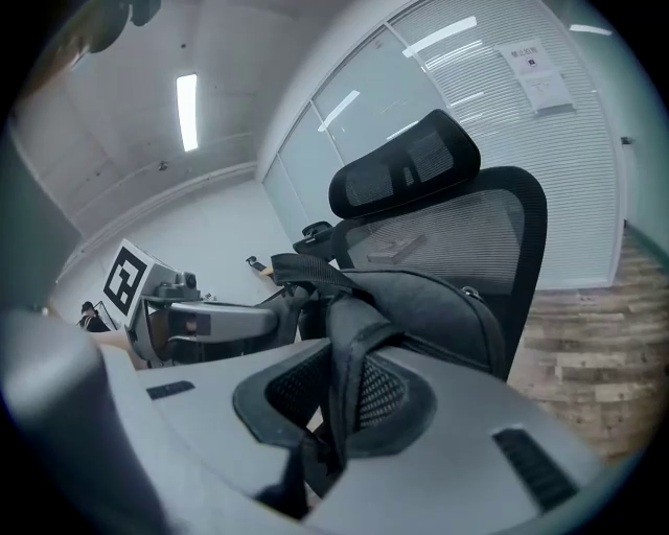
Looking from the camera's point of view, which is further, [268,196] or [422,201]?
[268,196]

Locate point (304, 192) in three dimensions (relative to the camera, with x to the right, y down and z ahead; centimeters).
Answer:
(-47.6, -103.1, 213.6)

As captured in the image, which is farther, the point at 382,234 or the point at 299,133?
the point at 299,133

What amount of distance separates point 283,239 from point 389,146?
3.193 metres

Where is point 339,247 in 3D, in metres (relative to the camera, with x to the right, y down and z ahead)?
(0.005, -0.055, 0.506)

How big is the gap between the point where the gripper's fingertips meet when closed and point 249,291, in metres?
3.309

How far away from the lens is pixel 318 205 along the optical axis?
2.071 metres

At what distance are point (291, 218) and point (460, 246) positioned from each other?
112.53 inches

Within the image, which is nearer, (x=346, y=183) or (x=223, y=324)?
(x=223, y=324)

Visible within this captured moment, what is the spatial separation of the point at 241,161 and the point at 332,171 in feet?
7.751

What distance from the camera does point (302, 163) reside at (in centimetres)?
185.7

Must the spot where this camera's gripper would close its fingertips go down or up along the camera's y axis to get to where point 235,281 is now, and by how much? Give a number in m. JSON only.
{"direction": "down", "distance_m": 0.288}

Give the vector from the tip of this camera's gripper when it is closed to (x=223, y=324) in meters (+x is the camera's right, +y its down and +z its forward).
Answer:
(-0.092, -0.001, 0.008)

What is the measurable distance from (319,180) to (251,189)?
1997 millimetres

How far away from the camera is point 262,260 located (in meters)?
3.027

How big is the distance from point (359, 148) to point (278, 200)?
2.024 meters

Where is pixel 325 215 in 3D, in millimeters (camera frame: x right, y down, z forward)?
(-163, -653, 2069)

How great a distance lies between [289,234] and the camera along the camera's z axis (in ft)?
10.403

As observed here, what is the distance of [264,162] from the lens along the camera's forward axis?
2.439 metres

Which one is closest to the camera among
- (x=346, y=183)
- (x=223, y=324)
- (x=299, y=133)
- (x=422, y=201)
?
(x=223, y=324)

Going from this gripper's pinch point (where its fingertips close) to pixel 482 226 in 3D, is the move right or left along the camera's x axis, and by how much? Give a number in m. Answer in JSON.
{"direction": "right", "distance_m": 0.274}

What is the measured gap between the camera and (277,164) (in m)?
2.248

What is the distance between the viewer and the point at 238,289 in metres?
2.773

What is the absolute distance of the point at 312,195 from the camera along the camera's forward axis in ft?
6.761

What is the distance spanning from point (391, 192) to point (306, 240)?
1.016 meters

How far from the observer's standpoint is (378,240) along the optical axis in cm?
41.6

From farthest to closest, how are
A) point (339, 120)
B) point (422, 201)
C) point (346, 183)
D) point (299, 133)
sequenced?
point (299, 133), point (339, 120), point (346, 183), point (422, 201)
